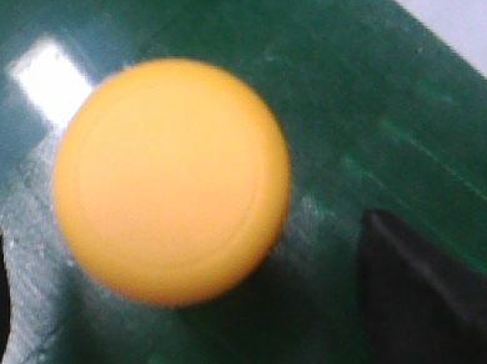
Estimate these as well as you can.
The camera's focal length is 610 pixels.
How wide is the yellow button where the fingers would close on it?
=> It measures about 1.6 in.
